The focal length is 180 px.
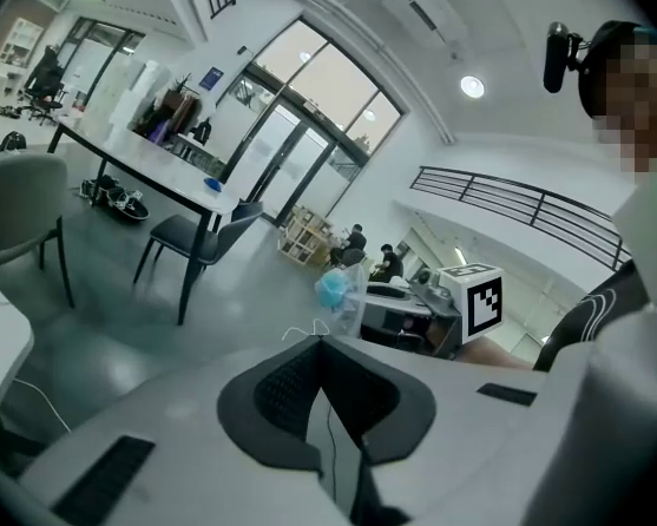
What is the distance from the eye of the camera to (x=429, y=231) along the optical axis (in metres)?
5.347

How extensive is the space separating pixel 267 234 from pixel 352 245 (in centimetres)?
157.5

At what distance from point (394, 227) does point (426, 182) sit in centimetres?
147.4

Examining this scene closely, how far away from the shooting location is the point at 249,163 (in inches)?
122.51

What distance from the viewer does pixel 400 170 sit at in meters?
4.093

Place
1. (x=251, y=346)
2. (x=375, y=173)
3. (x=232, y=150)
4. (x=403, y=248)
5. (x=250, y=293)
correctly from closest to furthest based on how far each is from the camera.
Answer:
(x=251, y=346), (x=250, y=293), (x=232, y=150), (x=375, y=173), (x=403, y=248)

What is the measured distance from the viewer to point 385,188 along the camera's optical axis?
4.192 meters

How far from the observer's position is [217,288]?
123.5 cm

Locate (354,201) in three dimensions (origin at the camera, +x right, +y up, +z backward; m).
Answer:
(0.633, 1.478, -4.107)

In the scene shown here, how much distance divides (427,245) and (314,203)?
4.334 metres

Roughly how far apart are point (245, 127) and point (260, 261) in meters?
2.817

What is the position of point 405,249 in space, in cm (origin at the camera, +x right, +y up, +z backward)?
(254.5, 42.8, -570.8)

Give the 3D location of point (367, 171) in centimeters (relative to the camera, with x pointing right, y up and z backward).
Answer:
(93.3, 212.4, -383.4)

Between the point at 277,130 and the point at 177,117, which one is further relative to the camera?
the point at 277,130

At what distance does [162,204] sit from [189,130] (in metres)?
1.762

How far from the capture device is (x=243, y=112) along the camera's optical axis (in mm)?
2565

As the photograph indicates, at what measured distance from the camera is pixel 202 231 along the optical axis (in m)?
0.670

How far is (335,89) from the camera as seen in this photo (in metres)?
2.887

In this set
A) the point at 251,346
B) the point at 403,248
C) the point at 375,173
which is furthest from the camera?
the point at 403,248

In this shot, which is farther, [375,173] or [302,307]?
[375,173]

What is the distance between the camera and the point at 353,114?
3.311m

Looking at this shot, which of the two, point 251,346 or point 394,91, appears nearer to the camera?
point 251,346

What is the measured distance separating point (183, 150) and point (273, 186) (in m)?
1.899
